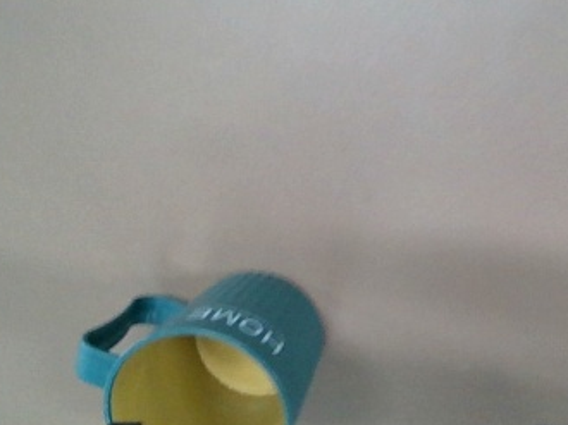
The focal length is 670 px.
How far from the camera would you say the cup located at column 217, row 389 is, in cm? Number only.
38.8
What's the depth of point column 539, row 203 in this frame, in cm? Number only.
34.4
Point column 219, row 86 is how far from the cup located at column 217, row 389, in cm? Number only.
16.9
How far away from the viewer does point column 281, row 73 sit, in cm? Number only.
36.4
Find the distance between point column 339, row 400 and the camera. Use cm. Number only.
39.4
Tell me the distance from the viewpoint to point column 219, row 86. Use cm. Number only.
37.3
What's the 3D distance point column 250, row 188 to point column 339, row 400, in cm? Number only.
13.5
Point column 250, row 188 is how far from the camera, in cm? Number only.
38.1
